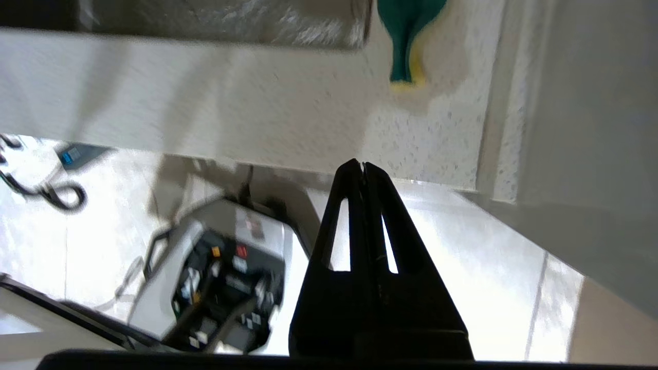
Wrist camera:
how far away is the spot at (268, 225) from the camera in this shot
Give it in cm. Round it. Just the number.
112
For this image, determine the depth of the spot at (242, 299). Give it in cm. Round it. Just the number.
112
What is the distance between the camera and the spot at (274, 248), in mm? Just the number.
1109
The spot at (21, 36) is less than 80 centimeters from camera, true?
yes
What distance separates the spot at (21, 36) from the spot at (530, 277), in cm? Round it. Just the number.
135
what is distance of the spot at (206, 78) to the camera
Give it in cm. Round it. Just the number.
30
